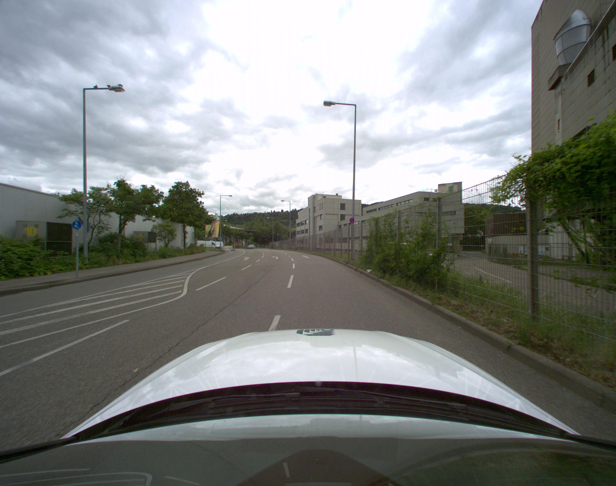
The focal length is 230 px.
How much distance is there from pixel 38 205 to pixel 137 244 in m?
6.60

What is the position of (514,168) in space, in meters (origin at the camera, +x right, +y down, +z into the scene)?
(3.04, -1.09, 3.46)

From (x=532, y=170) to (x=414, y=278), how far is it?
466 cm

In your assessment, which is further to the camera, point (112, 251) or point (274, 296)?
point (112, 251)

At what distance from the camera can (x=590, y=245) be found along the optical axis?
265 centimetres

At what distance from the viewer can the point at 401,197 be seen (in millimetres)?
51867

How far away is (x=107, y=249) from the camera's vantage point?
56.6 feet

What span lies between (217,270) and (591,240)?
14.4m

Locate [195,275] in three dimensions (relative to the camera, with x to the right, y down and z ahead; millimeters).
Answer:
(-5908, 1714, 11660)

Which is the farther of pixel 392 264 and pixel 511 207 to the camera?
pixel 392 264

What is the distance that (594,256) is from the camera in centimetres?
265

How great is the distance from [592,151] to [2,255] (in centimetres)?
1844

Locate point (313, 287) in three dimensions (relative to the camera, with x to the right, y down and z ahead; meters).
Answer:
(0.05, 1.57, 8.07)

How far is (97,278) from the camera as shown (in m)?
11.5

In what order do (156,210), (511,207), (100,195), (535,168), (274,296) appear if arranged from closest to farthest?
(535,168), (511,207), (274,296), (100,195), (156,210)

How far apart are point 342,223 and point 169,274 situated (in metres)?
60.9

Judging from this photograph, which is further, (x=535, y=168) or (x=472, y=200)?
(x=472, y=200)

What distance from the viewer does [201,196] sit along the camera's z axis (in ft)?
113

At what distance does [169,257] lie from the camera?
2361cm

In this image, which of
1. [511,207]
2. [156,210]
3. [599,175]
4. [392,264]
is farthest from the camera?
[156,210]

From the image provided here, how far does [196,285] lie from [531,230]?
9.49 m

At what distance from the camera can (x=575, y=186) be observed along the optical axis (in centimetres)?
285

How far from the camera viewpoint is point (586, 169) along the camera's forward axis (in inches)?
104
